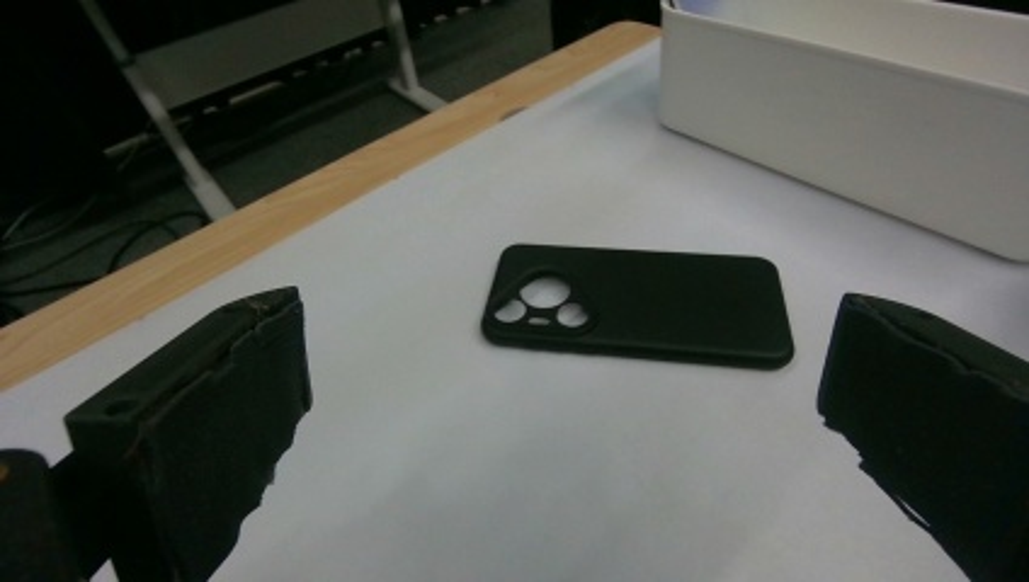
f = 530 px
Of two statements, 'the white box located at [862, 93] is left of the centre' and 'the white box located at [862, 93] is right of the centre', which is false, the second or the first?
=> the first
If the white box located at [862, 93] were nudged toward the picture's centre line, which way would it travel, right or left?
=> left
